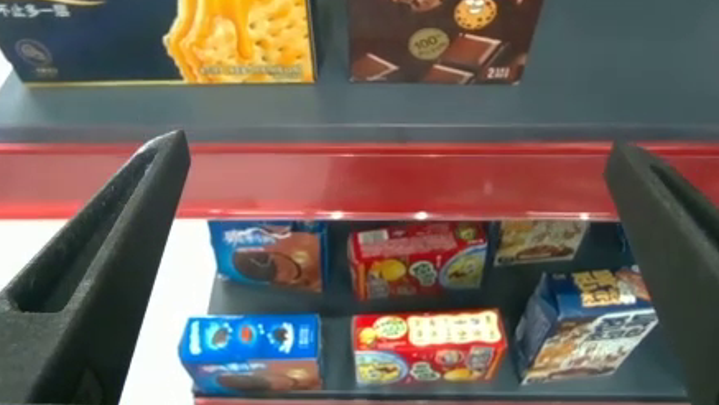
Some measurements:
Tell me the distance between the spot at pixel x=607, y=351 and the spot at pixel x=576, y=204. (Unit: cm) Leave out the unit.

33.9

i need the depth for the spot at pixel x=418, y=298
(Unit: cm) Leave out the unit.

65.7

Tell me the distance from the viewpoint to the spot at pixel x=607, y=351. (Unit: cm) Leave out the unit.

55.1

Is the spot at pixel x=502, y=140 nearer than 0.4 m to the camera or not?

yes

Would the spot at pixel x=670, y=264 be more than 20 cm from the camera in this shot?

no

